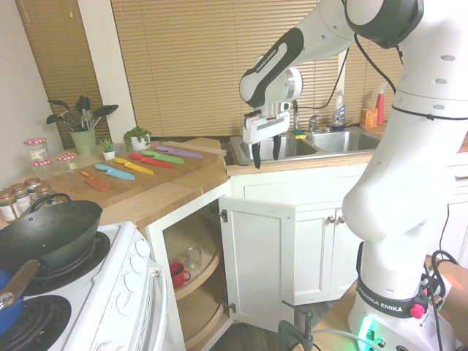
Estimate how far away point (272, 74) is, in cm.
67.9
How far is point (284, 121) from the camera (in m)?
0.981
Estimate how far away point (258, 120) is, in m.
0.890
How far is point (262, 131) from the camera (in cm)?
91.6
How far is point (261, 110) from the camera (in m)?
0.891
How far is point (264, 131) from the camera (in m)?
0.924
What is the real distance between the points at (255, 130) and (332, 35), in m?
0.375
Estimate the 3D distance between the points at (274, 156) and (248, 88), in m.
0.335
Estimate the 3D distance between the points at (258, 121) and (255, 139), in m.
0.057
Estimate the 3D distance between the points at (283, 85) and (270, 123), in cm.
18.6
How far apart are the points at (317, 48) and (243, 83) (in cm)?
22.1
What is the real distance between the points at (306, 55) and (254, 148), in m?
0.375
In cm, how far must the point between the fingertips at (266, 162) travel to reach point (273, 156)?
4.1
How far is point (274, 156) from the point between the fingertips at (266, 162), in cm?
4.2
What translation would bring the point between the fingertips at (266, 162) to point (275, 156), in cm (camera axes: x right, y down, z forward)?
3.3, -2.1, 1.6
